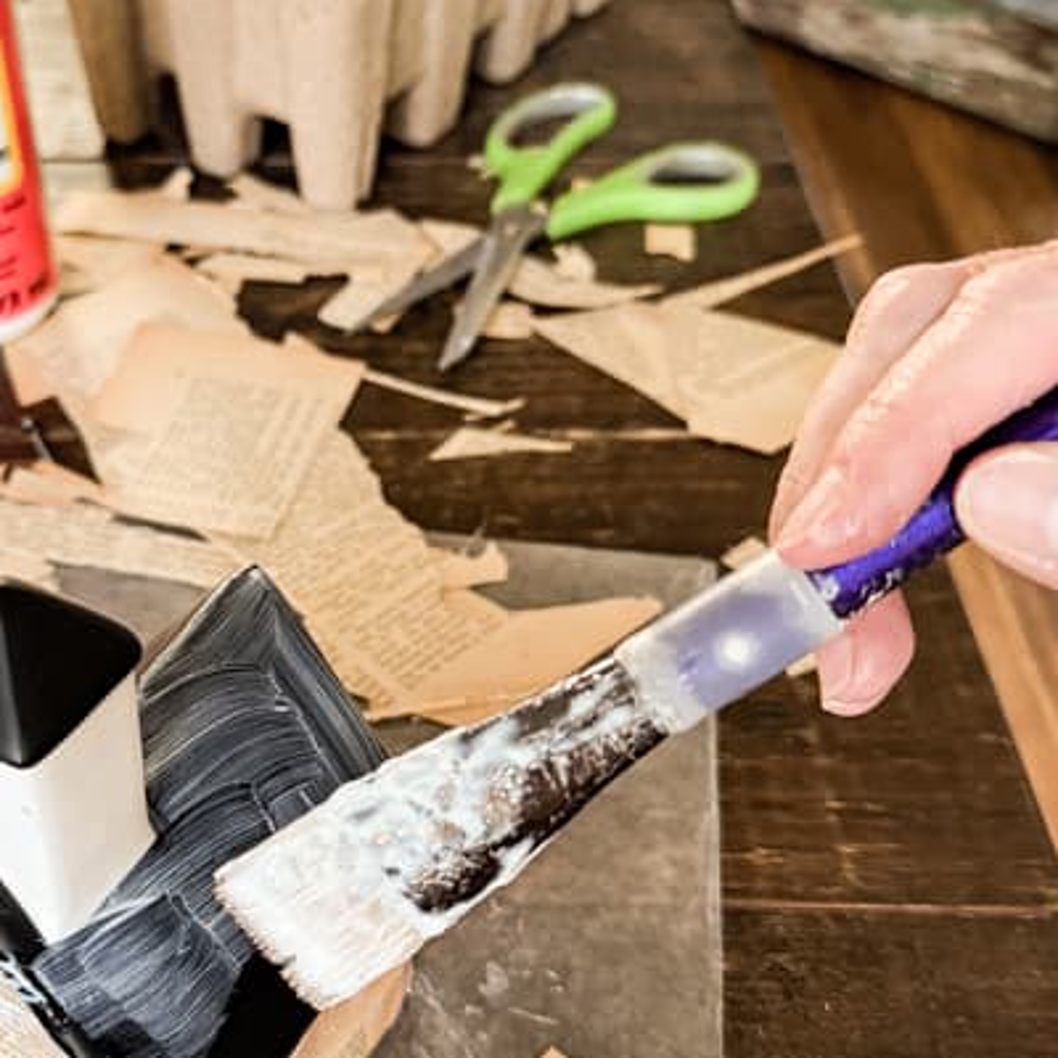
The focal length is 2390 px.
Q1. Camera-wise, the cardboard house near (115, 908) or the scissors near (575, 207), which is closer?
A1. cardboard house

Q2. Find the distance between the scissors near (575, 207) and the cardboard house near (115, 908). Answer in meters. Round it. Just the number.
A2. 0.35

